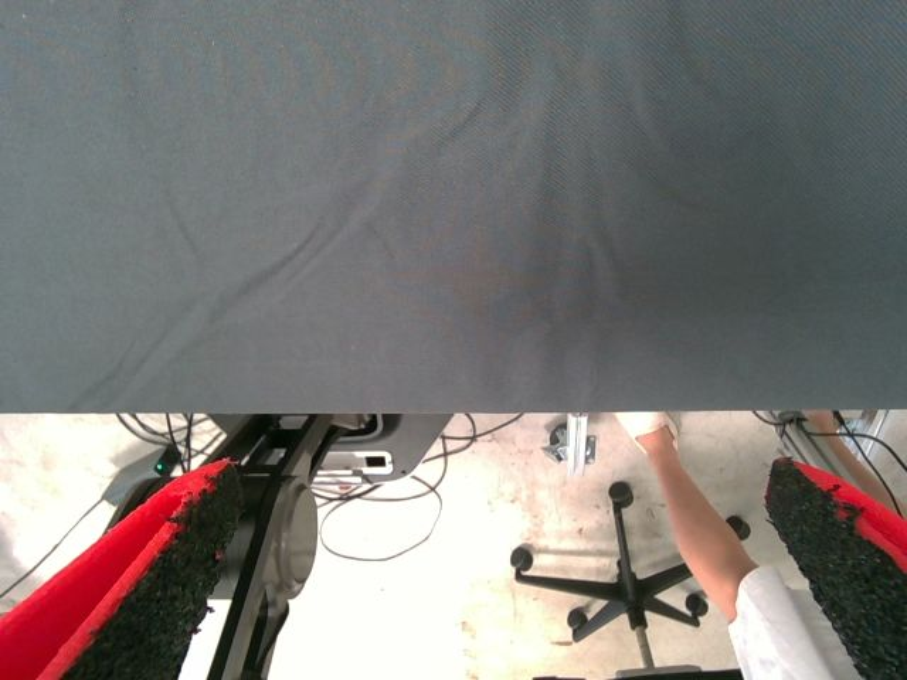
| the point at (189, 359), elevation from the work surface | 0.0 centimetres |
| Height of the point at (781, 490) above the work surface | 13.7 centimetres |
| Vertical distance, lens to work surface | 20.4 centimetres |
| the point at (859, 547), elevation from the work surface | 15.5 centimetres |
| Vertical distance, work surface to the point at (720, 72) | 0.0 centimetres |
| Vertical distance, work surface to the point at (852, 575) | 15.7 centimetres |
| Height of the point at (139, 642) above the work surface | 16.9 centimetres |
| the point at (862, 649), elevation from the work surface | 16.2 centimetres |
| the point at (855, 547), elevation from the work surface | 15.5 centimetres |
